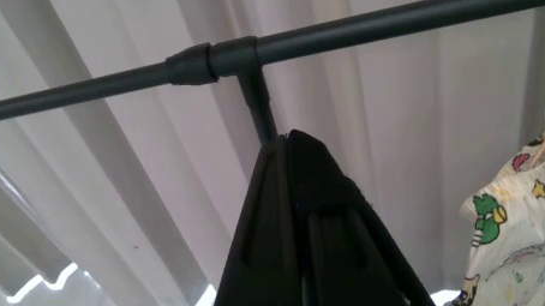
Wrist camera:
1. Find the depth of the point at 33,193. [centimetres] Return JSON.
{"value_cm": 120.5}
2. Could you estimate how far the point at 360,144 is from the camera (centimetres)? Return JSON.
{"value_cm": 102.8}
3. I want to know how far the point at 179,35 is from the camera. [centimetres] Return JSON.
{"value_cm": 80.5}
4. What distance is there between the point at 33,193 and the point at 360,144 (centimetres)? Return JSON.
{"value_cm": 101.7}
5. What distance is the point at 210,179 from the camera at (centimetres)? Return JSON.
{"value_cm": 110.7}
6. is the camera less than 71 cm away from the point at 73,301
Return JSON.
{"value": false}
